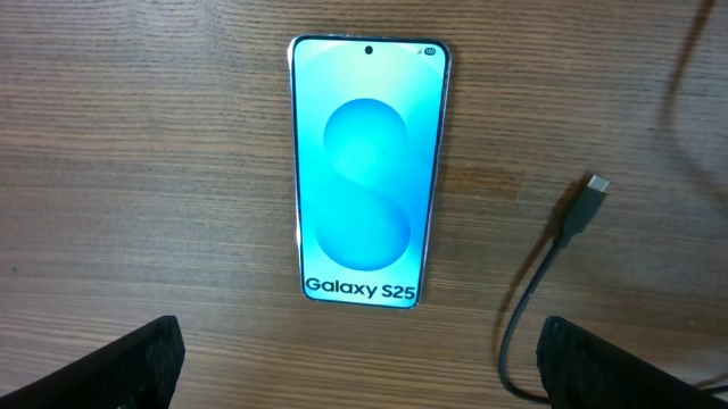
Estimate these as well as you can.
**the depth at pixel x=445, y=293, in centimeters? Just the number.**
22.2

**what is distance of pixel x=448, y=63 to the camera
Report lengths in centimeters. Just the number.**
15.8

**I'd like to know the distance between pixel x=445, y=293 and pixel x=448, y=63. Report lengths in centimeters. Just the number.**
13.2

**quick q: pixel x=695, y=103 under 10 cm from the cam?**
No

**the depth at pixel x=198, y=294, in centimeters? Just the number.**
23.7

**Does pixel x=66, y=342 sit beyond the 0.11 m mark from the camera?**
Yes

